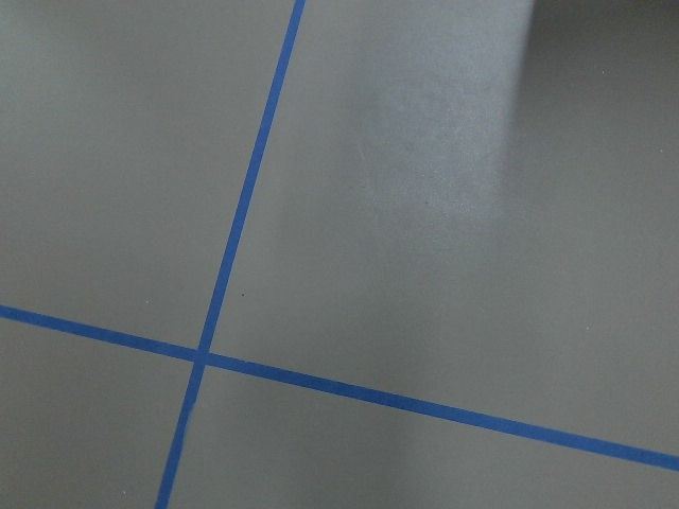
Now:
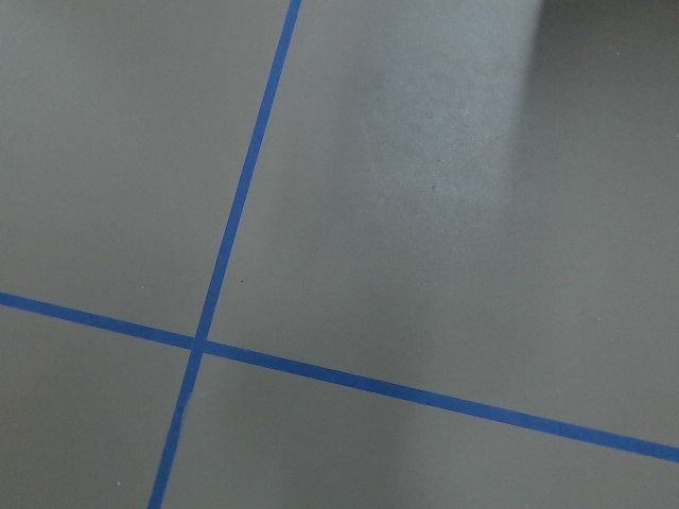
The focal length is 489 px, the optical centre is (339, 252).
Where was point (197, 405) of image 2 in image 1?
[200, 416]
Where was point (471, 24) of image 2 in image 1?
[462, 46]
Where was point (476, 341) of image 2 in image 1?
[470, 352]
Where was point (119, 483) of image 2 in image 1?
[124, 492]
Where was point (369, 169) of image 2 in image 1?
[365, 185]
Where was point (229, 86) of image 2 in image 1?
[230, 107]
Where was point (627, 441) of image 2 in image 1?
[617, 448]
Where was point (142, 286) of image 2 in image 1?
[146, 301]
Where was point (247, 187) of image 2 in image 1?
[247, 203]
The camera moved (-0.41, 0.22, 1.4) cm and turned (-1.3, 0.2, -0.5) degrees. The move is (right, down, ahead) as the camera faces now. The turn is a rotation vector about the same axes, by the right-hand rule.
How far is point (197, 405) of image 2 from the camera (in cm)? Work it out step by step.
Match in image 1: (200, 416)
Lens distortion: small
Corrected for the turn = (200, 416) rotated by (1.3, -0.2, 0.5) degrees = (198, 403)
Disparity in y = 403 - 405 = -2 px, too small to triangulate
Depth ~ 38.2 cm
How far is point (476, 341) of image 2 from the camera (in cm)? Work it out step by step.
Match in image 1: (470, 352)
Lens distortion: small
Corrected for the turn = (470, 352) rotated by (1.3, -0.2, 0.5) degrees = (467, 342)
Disparity in x = 467 - 476 = -9 px, too small to triangulate
Depth ~ 37.5 cm
